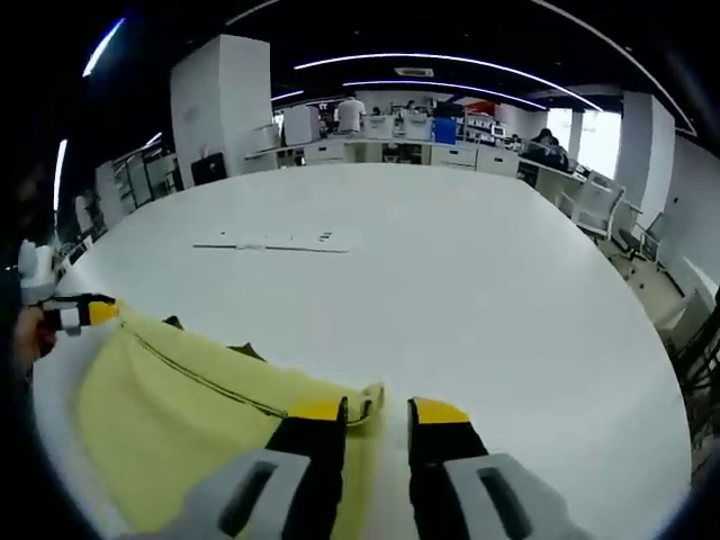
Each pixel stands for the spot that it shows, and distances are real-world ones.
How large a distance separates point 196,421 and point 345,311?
152 millimetres

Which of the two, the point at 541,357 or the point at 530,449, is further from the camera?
the point at 541,357

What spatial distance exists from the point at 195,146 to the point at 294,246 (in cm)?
309.1

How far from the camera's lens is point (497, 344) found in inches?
6.41

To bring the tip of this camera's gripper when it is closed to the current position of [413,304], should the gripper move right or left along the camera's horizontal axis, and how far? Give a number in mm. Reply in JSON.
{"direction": "right", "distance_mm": 24}

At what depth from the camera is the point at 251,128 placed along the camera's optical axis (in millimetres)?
2183

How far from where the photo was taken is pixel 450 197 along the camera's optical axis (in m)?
0.425

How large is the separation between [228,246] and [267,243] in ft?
0.222

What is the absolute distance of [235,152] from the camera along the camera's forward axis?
6.753 ft

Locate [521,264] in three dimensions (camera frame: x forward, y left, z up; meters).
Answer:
(0.244, -0.179, 0.027)

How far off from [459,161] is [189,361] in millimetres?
2122

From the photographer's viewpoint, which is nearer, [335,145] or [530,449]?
[530,449]

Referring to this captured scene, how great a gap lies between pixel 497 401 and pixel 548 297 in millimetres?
139

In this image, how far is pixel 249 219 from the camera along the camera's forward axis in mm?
376

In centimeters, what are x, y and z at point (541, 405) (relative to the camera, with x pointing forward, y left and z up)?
(11.8, -11.7, -8.2)

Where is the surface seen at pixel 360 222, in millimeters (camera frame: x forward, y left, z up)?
(334, 17, 94)

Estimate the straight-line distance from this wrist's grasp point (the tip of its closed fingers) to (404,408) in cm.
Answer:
2.2

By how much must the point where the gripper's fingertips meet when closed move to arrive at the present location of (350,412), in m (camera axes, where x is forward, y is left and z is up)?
(-0.008, 0.023, -0.015)

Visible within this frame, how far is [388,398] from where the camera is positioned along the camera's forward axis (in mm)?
137

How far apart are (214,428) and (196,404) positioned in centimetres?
2.6

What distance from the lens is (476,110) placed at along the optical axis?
166.32 inches

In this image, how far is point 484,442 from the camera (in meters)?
0.108

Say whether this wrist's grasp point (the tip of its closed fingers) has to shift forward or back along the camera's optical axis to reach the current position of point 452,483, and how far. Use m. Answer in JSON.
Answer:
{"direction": "back", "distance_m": 0.081}

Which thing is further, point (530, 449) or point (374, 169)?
point (374, 169)

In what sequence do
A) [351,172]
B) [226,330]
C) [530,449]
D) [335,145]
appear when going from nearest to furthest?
[530,449]
[226,330]
[351,172]
[335,145]

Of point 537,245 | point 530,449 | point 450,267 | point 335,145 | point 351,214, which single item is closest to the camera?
point 530,449

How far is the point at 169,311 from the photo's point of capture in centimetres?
19.9
